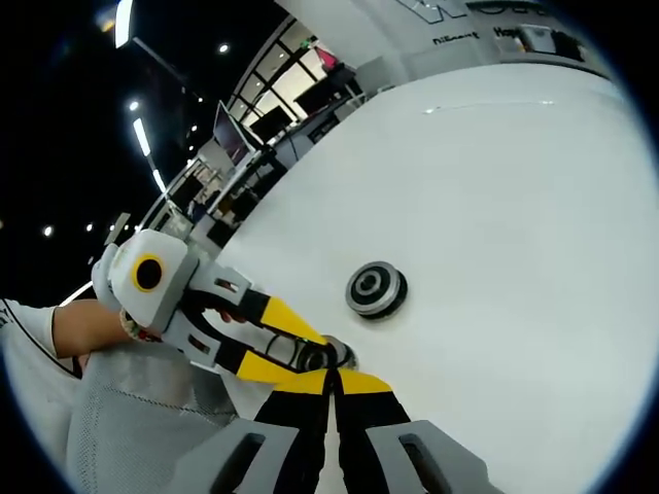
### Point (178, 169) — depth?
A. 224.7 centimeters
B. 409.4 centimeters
B.

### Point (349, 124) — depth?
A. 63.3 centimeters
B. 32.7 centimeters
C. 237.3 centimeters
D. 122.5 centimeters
A.

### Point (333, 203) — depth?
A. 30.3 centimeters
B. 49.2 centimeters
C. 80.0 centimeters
A.

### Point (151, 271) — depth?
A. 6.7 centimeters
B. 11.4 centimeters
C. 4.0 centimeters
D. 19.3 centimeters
B.

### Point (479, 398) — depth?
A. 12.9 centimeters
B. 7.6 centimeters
B.

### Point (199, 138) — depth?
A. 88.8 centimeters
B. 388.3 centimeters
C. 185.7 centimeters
B.

